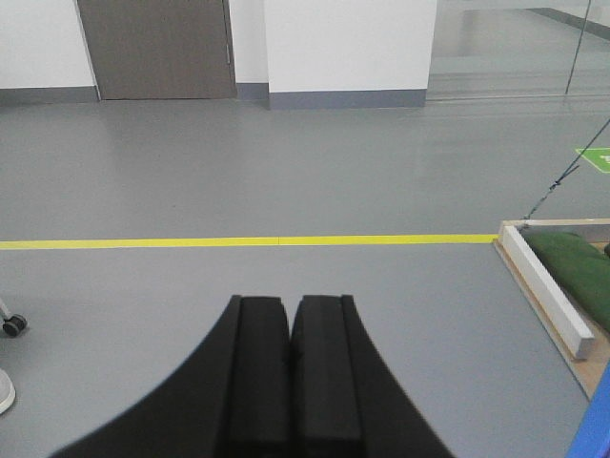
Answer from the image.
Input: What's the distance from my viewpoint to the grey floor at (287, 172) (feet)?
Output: 7 feet or so.
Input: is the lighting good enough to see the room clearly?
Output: yes, the room is evenly and brightly lit.
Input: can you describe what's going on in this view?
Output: it's an indoor space with a smooth grey floor, a yellow stripe across it, and white walls with a closed door at the back. dark gripper fingers stick up from the bottom edge, and on the right there's a wooden-looking frame with something dark green in it. part of a caster wheel shows at the left edge.
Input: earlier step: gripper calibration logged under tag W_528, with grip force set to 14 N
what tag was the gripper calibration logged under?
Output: it was logged under tag W_528.
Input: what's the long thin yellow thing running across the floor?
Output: a yellow floor line
